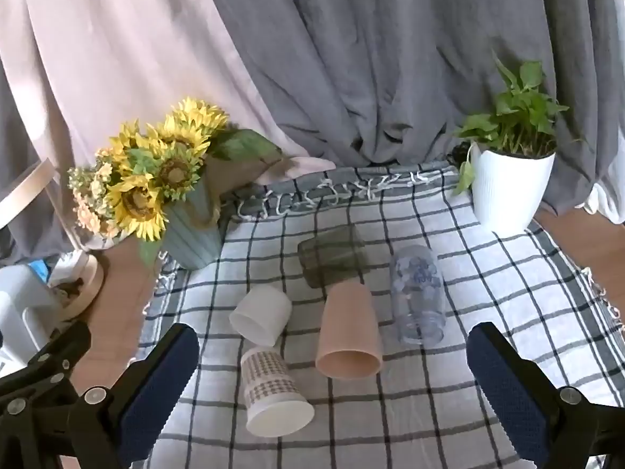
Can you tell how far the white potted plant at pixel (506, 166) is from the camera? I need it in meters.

0.413 m

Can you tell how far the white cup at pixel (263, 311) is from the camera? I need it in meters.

0.399 m

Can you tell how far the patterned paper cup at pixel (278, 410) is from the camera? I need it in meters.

0.296 m

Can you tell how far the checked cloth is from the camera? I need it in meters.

0.279 m

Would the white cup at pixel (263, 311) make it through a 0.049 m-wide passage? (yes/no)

no

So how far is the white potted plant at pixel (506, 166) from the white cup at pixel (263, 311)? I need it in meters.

0.384 m

